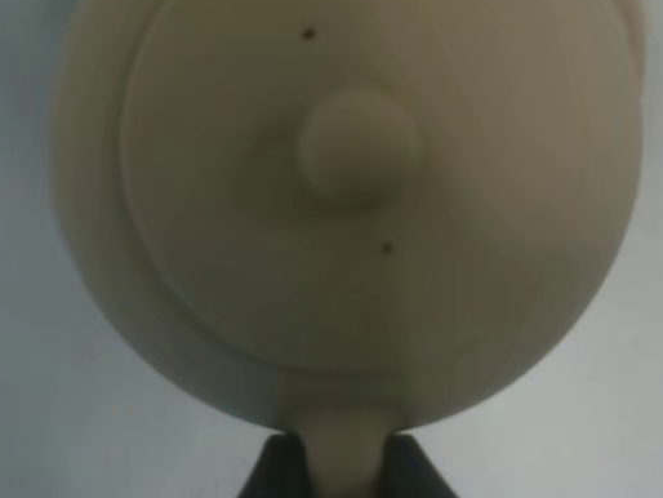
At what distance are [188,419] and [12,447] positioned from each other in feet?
0.151

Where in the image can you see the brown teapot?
(357, 183)

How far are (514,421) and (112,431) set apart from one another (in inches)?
3.84

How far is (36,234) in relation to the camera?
0.182 metres

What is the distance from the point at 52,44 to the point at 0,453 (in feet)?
0.334

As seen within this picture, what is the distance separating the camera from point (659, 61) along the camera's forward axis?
0.163m

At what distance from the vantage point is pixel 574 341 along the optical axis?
0.180 meters

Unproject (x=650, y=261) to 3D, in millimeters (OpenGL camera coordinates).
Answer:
(70, -3, -174)

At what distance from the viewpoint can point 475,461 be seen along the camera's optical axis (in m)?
0.190

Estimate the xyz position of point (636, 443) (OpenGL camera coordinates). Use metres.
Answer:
(0.071, -0.045, -0.185)

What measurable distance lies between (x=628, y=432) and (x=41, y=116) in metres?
0.152

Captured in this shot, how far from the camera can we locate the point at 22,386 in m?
0.192

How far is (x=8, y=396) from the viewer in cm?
19.3

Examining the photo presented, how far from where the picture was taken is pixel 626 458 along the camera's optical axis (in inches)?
7.33

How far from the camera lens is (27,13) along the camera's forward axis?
16.9 centimetres
